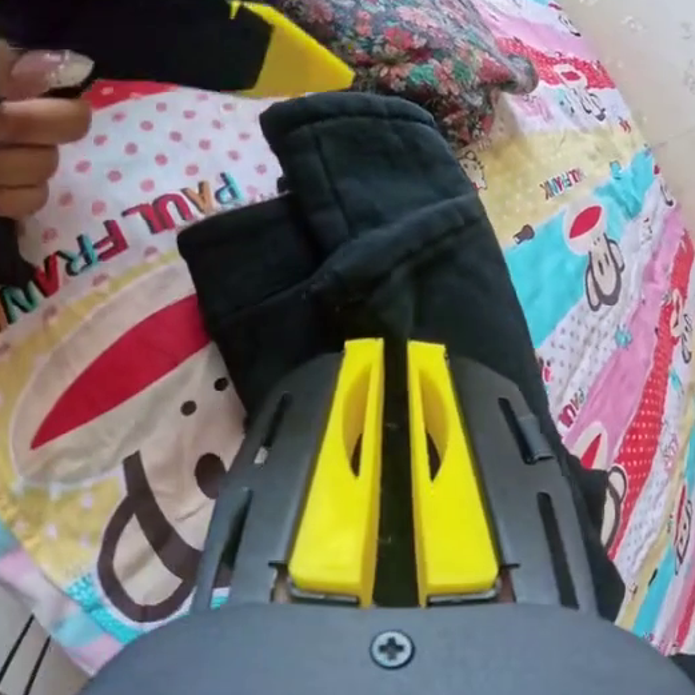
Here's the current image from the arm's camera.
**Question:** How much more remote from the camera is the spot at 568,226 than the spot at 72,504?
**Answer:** 29.4 cm

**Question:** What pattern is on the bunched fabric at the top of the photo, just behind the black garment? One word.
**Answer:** Floral

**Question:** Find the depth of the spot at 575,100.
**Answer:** 61.7 cm

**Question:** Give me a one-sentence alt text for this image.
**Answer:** A gripper with yellow fingertips hovers over a folded black garment on a colourful cartoon monkey sheet.

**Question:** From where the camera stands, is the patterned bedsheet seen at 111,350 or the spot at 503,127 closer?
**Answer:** the patterned bedsheet seen at 111,350

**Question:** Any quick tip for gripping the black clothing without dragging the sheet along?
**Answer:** Pinch only the garment, then lift gently

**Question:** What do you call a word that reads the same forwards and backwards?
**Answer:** A palindrome

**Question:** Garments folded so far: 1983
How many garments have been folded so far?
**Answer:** 1983 garments

